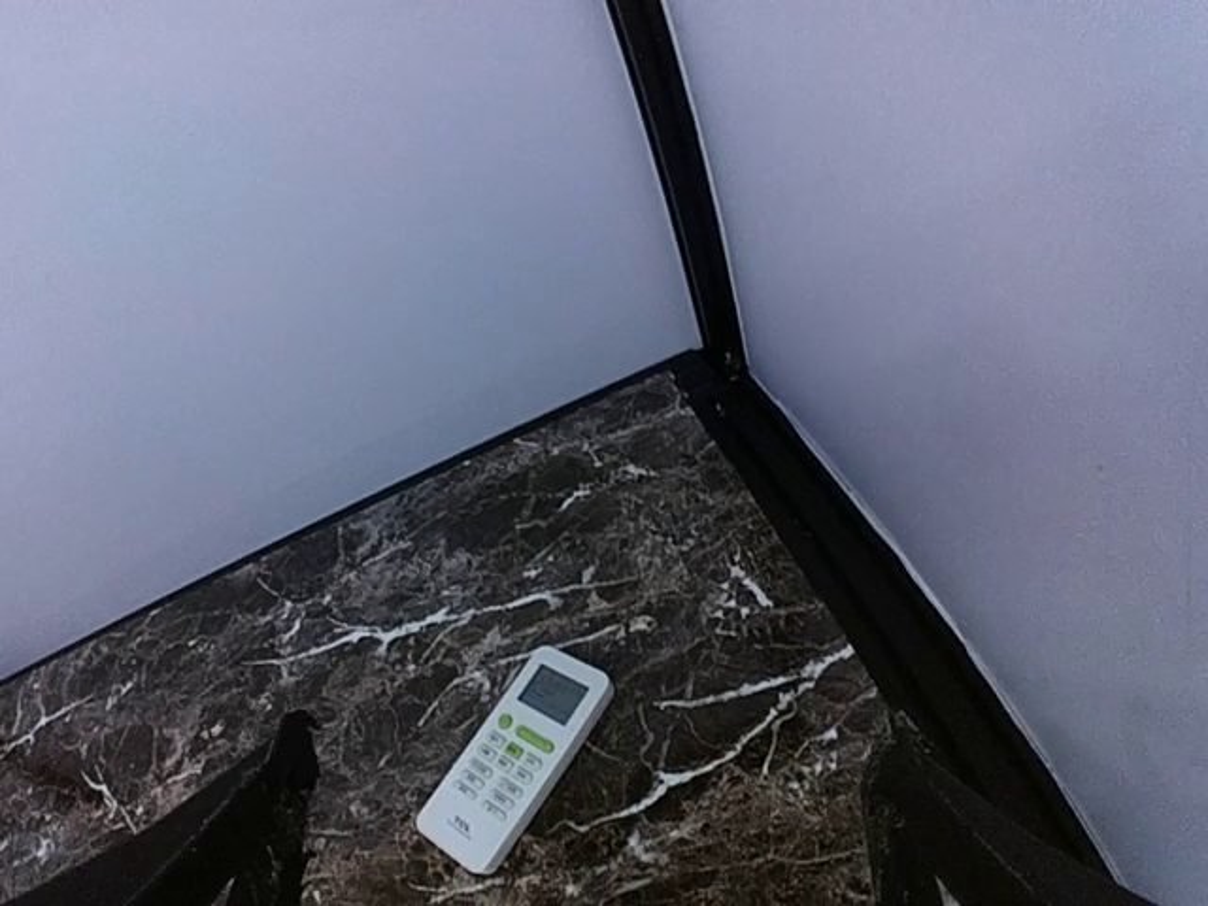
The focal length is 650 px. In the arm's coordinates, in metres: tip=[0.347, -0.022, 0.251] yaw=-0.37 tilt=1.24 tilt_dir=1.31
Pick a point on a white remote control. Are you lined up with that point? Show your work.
White remote control: at (484, 803)
Going straight down, the gripper lands at: (737, 896)
Gap right in the picture ≈ -0.132 m
Gap up in the picture ≈ 0.059 m
Picture right, in the arm's axes = (cos(yaw), sin(yaw)) = (cos(-0.37), sin(-0.37)) = (0.932, -0.362)
Picture up, in the arm's axes = (-sin(yaw), cos(yaw)) = (0.362, 0.932)
Move = gap right × picture right + gap up × picture up = -0.132 × (0.932, -0.362) + 0.059 × (0.362, 0.932) = (-0.102, 0.103) m
Target = tip + move = (0.347, -0.022) + (-0.102, 0.103) = (0.245, 0.081) m
Distance to move = √((-0.102)² + 0.103²) = 0.145 m
Lined up (within 0.02 m)? 0.145 ≥ 0.02, so no
